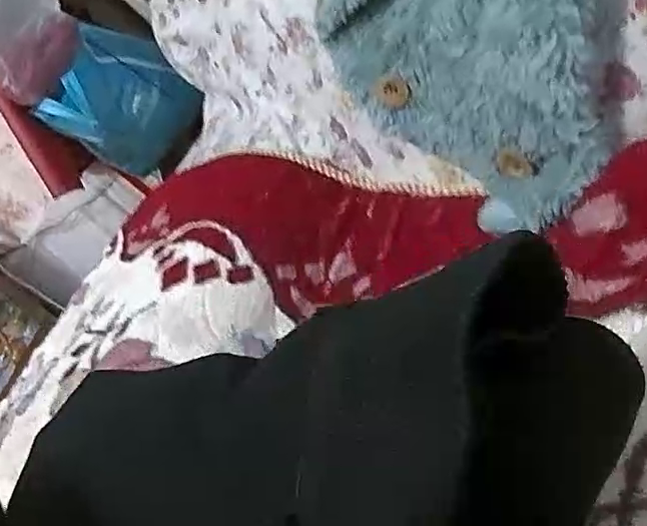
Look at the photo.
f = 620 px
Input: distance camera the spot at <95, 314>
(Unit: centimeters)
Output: 59.6 centimeters
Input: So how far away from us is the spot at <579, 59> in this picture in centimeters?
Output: 30.1 centimeters
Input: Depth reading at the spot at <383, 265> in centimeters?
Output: 47.5 centimeters
